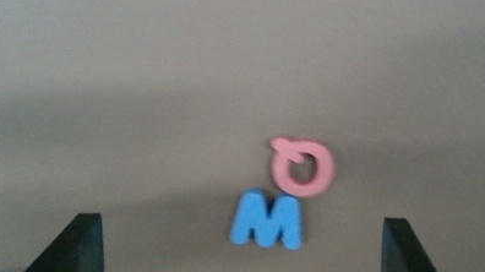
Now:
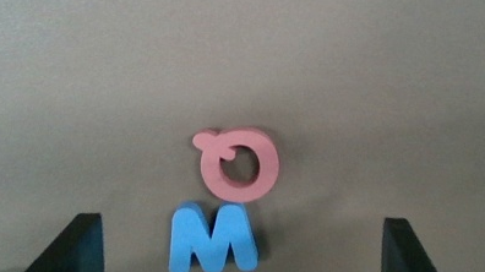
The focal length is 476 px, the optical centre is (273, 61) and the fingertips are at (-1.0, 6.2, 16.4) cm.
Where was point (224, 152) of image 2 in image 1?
[294, 156]
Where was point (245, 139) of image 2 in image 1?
[311, 148]
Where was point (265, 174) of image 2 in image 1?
[321, 178]
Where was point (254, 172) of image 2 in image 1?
[312, 175]
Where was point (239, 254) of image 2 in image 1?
[287, 235]
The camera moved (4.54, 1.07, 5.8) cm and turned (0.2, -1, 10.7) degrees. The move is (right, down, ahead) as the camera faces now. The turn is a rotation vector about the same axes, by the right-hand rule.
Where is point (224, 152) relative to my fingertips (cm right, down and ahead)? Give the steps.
In image 1: (294, 156)
Lens distortion: small
Corrected for the turn = (294, 156) rotated by (-0.2, 1, -10.7) degrees = (320, 152)
Shift in x = 320 - 224 = 96 px
Pixels from centre = 320 - 273 = 47 px
Depth = (focal length * move right - pixels from centre * move ahead) / shift = (476 * 4.54 - 47 * 5.8) / 96 = (2161.04 - 272.6) / 96 = 1888.44 / 96 = 19.7 cm
Right of the camera = (x - centre x) * depth / focal length = (224 - 273) * 19.7 / 476 = -2.0 cm
Down from the camera = (y - centre y) * depth / focal length = (152 - 61) * 19.7 / 476 = 3.8 cm
From the fingertips = (right, down, depth) - fingertips = (-2.0, 3.8, 19.7) - (-1.0, 6.2, 16.4) = (-1.0, -2.4, 3.3) cm
Would the fingertips close on that exact spot? no
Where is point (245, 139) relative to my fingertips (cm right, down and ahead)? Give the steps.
In image 1: (311, 148)
Lens distortion: small
Corrected for the turn = (311, 148) rotated by (-0.2, 1, -10.7) degrees = (335, 141)
Shift in x = 335 - 245 = 90 px
Pixels from centre = 335 - 273 = 62 px
Depth = (focal length * move right - pixels from centre * move ahead) / shift = (476 * 4.54 - 62 * 5.8) / 90 = (2161.04 - 359.6) / 90 = 1801.44 / 90 = 20.0 cm
Right of the camera = (x - centre x) * depth / focal length = (245 - 273) * 20.0 / 476 = -1.2 cm
Down from the camera = (y - centre y) * depth / focal length = (139 - 61) * 20.0 / 476 = 3.3 cm
From the fingertips = (right, down, depth) - fingertips = (-1.2, 3.3, 20.0) - (-1.0, 6.2, 16.4) = (-0.2, -2.9, 3.6) cm
Would the fingertips close on that exact spot? no
